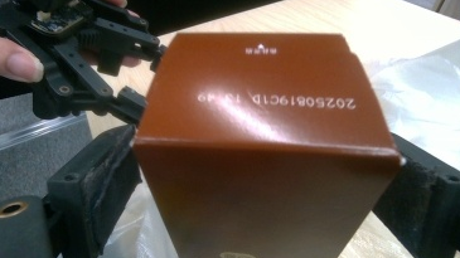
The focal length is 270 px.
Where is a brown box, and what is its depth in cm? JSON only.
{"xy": [266, 134], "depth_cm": 5.7}
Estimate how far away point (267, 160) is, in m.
0.056
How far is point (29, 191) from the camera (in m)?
1.043
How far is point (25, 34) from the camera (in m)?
0.169
